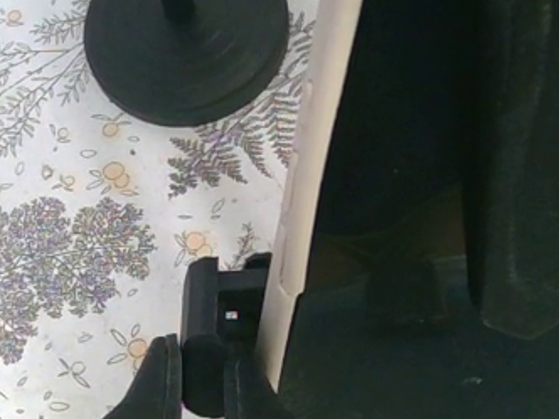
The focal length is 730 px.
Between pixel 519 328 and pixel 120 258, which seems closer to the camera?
pixel 519 328

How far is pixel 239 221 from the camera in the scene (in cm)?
36.8

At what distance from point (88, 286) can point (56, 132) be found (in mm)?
90

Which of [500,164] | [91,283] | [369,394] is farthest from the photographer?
[91,283]

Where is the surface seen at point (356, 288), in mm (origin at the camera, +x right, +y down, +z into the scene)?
(14, 15, 133)

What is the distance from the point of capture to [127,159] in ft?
1.25

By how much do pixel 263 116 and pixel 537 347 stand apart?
0.26 metres

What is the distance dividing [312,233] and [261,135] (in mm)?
265

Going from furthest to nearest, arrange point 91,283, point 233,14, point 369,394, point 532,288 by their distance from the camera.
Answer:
point 233,14
point 91,283
point 369,394
point 532,288

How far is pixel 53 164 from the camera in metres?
0.38

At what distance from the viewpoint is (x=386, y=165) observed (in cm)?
11.5

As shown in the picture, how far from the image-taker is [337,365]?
0.15 meters

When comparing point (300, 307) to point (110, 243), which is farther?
point (110, 243)

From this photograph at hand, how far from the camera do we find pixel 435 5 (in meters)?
0.10

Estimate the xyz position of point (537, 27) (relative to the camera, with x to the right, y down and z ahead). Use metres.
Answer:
(0.028, -0.020, 0.084)

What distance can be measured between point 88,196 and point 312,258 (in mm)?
274

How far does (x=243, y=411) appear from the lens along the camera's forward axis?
0.10m

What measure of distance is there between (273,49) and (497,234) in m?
0.29

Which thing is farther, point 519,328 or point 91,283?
point 91,283

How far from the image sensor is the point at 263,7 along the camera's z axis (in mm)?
393

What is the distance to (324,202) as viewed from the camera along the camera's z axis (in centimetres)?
11.8

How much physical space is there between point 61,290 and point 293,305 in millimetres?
256

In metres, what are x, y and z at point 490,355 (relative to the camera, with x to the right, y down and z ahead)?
(0.042, 0.030, 0.148)
